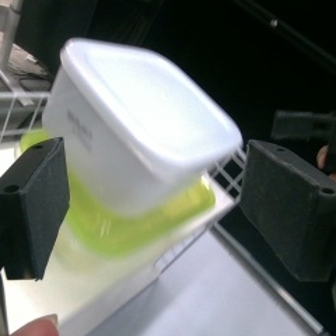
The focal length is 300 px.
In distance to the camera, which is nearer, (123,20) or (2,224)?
(2,224)

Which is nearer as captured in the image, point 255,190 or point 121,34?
point 255,190

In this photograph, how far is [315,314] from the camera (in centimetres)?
68.1

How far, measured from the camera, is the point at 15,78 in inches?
76.14

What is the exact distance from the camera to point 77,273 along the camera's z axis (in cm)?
20.4

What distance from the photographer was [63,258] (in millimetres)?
206

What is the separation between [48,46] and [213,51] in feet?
3.645

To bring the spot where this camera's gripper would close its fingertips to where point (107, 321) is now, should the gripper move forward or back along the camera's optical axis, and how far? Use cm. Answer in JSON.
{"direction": "forward", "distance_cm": 29.4}

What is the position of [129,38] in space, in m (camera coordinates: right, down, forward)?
(-0.193, -0.645, 1.499)

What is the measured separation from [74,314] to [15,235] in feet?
0.441

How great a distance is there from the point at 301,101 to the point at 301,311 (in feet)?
2.562

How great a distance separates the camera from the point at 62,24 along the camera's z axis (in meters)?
1.712

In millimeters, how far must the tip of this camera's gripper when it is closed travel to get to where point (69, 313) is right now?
132

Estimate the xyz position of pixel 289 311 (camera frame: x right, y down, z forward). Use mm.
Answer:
(239, 285, 628)

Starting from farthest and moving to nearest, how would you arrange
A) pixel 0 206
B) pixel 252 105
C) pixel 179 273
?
pixel 252 105 → pixel 179 273 → pixel 0 206

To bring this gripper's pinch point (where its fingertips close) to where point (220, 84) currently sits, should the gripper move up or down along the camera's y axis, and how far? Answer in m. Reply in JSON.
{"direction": "up", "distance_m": 0.347}

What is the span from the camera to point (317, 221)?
0.274 ft

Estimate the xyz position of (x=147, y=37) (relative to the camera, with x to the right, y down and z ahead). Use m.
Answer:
(-0.099, -0.622, 1.440)

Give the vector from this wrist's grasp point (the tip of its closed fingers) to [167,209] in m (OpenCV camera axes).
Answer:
(0.006, 0.037, 0.130)

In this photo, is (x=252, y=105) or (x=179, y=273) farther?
(x=252, y=105)

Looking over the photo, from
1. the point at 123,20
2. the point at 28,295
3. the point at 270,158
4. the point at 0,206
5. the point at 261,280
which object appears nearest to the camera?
the point at 0,206

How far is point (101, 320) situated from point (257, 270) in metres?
0.392

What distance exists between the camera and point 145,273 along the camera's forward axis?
476 millimetres

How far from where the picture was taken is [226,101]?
4.299ft

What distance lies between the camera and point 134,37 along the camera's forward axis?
1.478 m

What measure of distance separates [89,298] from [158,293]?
0.311 m

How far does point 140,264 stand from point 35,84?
6.862 ft
